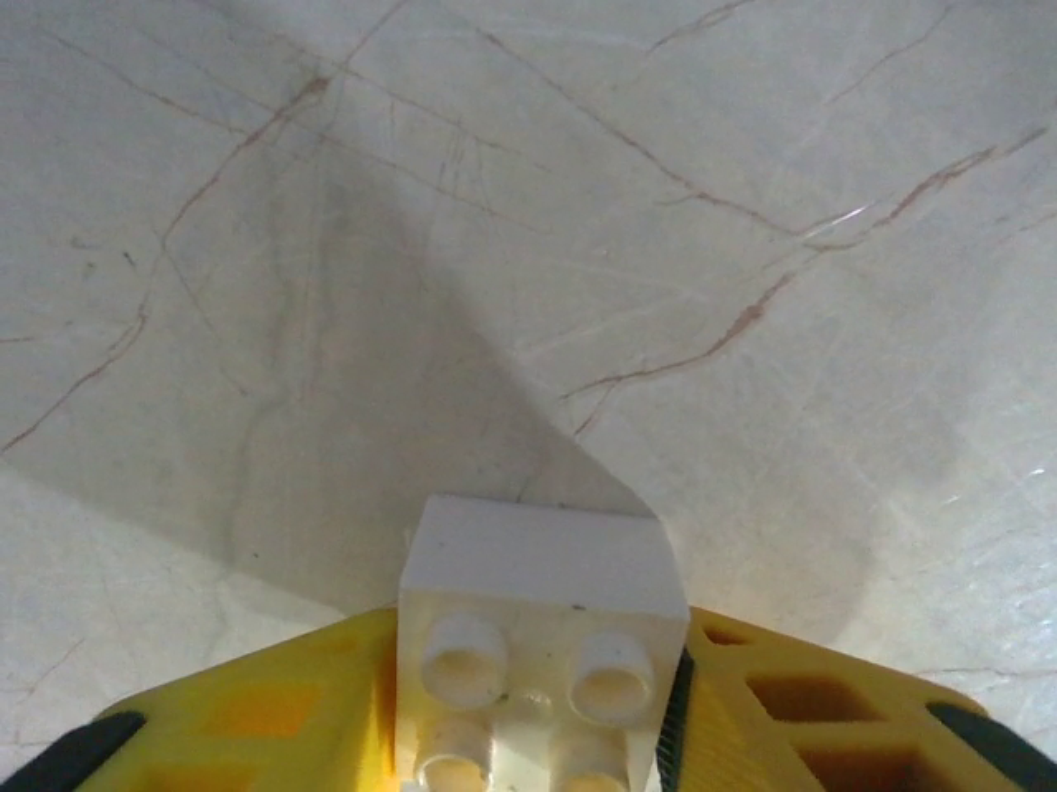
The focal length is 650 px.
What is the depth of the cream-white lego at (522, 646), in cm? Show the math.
Actual size ≈ 3.1 cm
Edges: (398, 642), (679, 652)
Apparent size = sqrt((679 - 398)^2 + (652 - 642)^2) = 281 px
Depth = focal length * actual size / apparent size = 650 * 3.1 / 281 = 7.2 cm
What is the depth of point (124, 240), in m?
0.076
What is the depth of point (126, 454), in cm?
8.7
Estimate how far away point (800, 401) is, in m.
0.079
